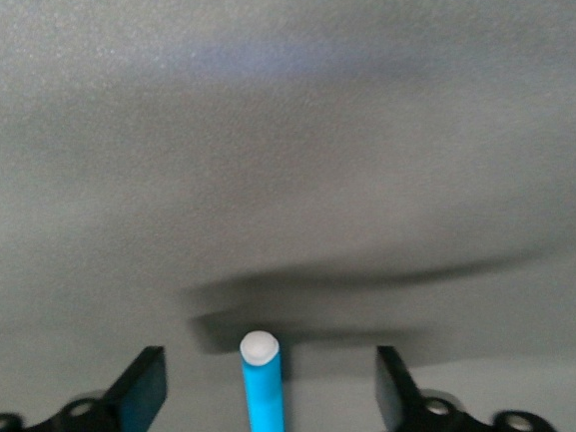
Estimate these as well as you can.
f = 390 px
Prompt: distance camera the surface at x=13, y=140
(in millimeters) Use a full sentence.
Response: In this image, the depth of the surface at x=13, y=140 is roughly 115 mm.

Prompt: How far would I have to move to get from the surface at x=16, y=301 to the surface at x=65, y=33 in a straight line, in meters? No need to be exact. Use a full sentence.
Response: As the crow flies, the surface at x=16, y=301 to the surface at x=65, y=33 is 0.11 m.

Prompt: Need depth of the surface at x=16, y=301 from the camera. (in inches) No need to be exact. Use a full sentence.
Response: The distance from the camera to the surface at x=16, y=301 is 6 in.

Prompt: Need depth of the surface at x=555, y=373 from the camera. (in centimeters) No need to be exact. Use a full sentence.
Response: The range from the camera to the surface at x=555, y=373 is 14 cm.

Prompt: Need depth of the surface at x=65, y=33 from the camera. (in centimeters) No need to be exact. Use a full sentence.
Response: The distance from the camera to the surface at x=65, y=33 is 10 cm.

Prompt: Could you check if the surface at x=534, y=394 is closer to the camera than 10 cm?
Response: no

